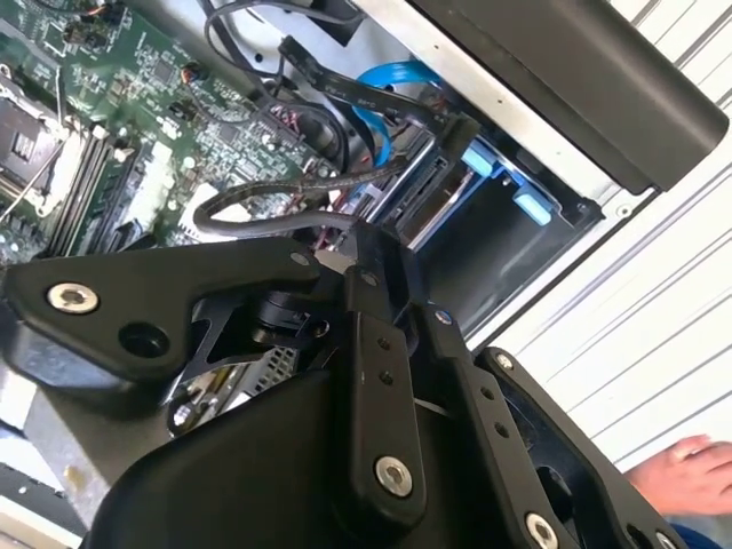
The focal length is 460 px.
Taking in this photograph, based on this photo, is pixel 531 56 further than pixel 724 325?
No

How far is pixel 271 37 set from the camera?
304 millimetres

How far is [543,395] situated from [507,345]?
0.30 metres

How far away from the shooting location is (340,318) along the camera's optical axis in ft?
0.35

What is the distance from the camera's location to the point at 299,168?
331 mm

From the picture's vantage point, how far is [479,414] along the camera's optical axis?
84 mm

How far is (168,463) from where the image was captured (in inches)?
2.37

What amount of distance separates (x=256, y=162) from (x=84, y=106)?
0.14m

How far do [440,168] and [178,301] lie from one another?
0.13m

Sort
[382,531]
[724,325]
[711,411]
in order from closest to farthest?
[382,531] → [724,325] → [711,411]

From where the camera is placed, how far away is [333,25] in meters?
0.21

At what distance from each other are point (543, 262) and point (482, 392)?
0.370ft

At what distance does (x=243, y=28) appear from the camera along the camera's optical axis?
1.001ft

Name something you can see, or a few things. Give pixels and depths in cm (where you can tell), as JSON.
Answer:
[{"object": "black connector", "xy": [459, 134], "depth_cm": 14.5}, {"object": "blue wire", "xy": [388, 82]}]

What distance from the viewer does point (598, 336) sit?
1.230ft

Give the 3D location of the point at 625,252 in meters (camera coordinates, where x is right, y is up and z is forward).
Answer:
(0.197, 0.015, 0.340)

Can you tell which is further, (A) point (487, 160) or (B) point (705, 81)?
(B) point (705, 81)

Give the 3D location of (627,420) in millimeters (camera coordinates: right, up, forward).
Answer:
(238, -134, 406)
